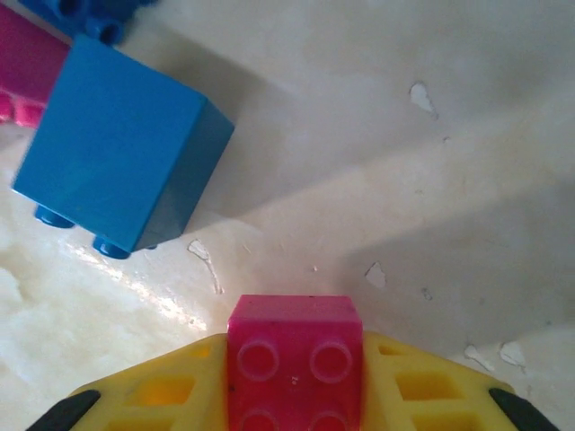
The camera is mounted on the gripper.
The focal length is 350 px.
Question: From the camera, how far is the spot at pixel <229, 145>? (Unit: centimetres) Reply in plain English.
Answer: The spot at pixel <229, 145> has a depth from the camera of 10.7 centimetres.

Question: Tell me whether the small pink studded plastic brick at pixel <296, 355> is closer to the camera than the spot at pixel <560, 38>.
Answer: Yes

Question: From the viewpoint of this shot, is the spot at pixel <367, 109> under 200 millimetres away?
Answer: Yes

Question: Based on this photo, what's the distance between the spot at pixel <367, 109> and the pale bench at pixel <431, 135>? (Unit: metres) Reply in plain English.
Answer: distance from the spot at pixel <367, 109> to the pale bench at pixel <431, 135> is roughly 0.020 metres

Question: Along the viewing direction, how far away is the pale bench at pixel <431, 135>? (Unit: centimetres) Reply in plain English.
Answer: From the lens, the pale bench at pixel <431, 135> is about 10.3 centimetres away.

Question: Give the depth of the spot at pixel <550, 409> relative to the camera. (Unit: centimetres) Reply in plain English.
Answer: The z-distance from the camera to the spot at pixel <550, 409> is 10.6 centimetres.

